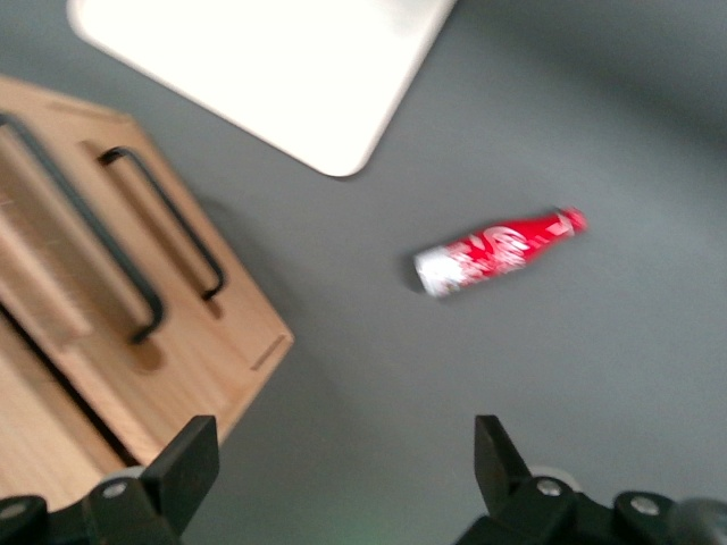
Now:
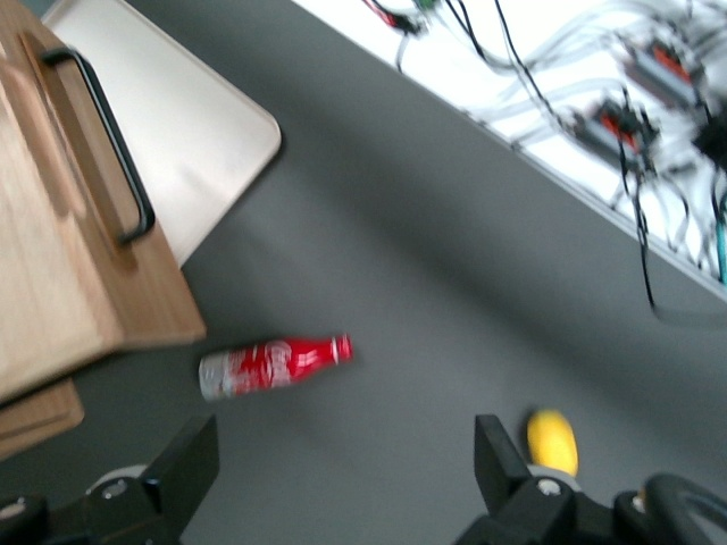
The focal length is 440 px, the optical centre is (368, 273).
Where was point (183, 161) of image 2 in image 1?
[347, 29]
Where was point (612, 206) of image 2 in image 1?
out of view
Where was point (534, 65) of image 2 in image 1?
out of view
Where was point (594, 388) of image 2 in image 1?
out of view
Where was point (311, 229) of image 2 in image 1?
[516, 90]
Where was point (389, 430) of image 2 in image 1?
[622, 303]
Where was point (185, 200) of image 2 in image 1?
[359, 78]
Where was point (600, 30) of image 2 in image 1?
out of view
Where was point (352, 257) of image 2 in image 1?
[569, 116]
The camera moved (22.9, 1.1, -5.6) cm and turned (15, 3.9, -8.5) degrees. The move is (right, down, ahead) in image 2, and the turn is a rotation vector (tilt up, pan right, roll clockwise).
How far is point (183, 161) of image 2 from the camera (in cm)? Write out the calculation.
Same point in image 1: (347, 29)
Lens distortion: small
Without the rotation = (347, 29) rotated by (-15, -3.9, 8.5) degrees = (345, 160)
Shift in x = 345 - 183 = 162 px
Pixels from centre = 345 - 368 = -23 px
Depth = (focal length * move right - pixels from centre * move ahead) / shift = (440 * 22.9 - (-23) * (-5.6)) / 162 = (10076 - 128.8) / 162 = 9947.2 / 162 = 61.4 cm
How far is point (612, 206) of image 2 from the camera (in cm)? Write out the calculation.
Same point in image 1: out of view, so can't triangulate
Depth ≈ 58.6 cm
